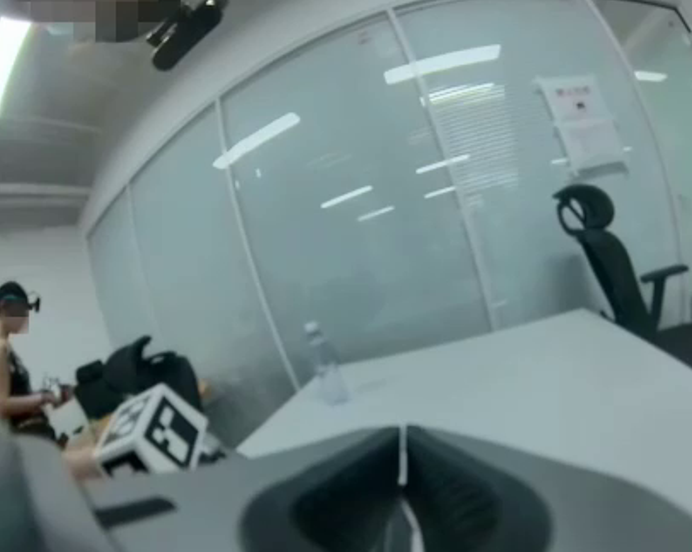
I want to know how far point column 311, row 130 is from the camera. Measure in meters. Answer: about 1.211 meters
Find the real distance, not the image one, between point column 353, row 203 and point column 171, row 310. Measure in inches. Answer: about 58.8 inches
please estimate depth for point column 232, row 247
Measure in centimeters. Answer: about 143.4 centimeters
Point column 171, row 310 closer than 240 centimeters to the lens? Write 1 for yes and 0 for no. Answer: 1
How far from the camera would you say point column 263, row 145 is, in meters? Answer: about 1.314 meters
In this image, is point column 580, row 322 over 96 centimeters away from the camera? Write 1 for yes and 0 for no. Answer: 0
